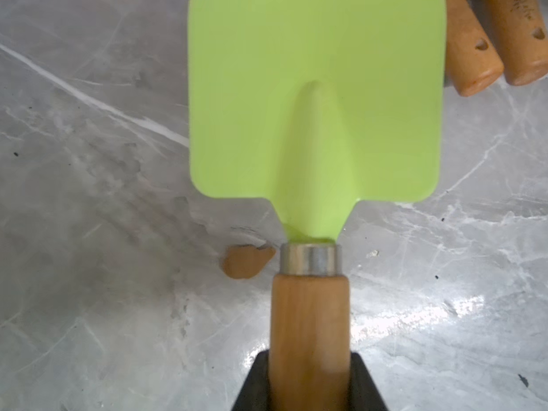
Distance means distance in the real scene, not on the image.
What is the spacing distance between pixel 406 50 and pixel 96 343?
21.1 cm

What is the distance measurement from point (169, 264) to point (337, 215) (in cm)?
13.0

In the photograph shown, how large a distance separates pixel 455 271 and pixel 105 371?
0.22 meters

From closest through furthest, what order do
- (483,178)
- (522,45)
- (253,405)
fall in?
1. (253,405)
2. (522,45)
3. (483,178)

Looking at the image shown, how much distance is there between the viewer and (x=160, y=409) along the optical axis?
185 millimetres

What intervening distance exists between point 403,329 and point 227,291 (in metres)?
0.11

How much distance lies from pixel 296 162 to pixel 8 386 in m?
0.22

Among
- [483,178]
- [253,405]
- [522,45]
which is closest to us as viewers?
[253,405]

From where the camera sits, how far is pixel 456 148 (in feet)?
0.56

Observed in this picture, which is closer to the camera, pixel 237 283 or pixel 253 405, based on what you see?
pixel 253 405

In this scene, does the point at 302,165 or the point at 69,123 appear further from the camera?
the point at 69,123

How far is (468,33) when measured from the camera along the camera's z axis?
13.8 centimetres

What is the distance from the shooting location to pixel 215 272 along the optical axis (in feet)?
0.59

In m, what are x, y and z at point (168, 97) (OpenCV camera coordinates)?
(-0.060, -0.059, 0.181)

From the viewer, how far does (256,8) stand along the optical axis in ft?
0.28

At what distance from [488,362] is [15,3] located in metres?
0.34

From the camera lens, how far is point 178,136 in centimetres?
18.1

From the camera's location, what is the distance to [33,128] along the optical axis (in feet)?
0.61

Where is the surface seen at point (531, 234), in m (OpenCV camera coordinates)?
(0.160, 0.017, 0.167)

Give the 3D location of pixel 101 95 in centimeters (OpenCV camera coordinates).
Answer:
(-9.8, -5.9, 18.3)

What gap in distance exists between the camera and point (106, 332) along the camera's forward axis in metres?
0.19

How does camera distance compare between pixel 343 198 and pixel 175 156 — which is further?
pixel 175 156

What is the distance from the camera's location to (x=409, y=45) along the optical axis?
80 millimetres
